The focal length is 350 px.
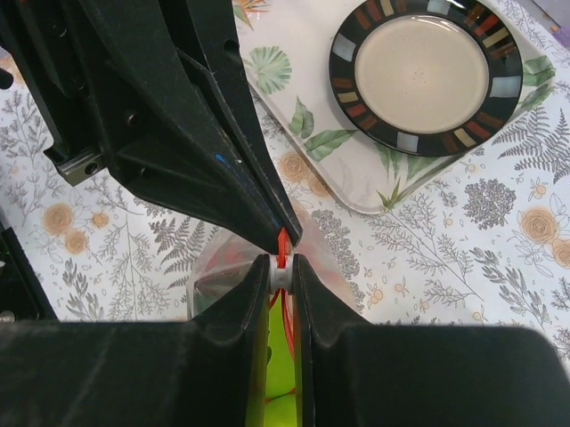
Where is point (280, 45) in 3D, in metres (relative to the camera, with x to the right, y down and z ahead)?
(-0.006, -0.225, 0.456)

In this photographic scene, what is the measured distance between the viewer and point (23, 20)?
103mm

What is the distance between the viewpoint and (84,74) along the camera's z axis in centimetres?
11.3

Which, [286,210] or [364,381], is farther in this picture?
[286,210]

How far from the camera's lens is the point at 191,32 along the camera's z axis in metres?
0.113

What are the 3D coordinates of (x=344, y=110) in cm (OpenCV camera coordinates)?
(6.7, -12.2, 40.0)

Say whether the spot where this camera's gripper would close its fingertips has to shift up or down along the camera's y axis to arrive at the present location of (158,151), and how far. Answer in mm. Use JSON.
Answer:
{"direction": "up", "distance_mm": 46}

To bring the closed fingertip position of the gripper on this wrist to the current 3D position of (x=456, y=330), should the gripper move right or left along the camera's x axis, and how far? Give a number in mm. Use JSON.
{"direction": "right", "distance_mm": 18}

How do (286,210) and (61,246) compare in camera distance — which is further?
(61,246)

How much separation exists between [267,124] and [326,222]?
14.5 cm

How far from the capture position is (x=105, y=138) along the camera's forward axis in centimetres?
13.3

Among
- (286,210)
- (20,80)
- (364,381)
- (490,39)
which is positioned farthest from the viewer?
(20,80)

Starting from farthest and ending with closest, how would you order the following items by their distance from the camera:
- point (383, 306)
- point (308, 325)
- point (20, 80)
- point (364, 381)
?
point (20, 80), point (383, 306), point (308, 325), point (364, 381)

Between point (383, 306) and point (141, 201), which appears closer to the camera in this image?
point (383, 306)

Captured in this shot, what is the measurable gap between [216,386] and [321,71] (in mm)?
449

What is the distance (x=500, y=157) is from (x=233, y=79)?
1.307ft

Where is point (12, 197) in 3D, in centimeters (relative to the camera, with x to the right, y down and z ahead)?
(-35.3, -2.6, 44.7)

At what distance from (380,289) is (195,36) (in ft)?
1.116

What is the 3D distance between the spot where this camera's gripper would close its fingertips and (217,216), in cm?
3.5

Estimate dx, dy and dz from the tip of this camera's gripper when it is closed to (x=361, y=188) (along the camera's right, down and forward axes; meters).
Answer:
(0.091, -0.054, 0.263)

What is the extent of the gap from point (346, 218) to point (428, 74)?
8.03 inches

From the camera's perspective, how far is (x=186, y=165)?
0.462ft

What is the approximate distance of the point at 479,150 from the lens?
1.366 ft

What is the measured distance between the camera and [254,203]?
0.135m

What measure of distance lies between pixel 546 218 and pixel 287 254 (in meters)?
0.391

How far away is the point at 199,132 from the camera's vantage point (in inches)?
4.72

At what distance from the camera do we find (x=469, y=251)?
39.4cm
